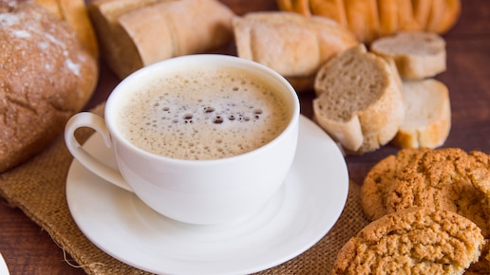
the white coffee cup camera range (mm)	499
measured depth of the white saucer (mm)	529
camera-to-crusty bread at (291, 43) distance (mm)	664
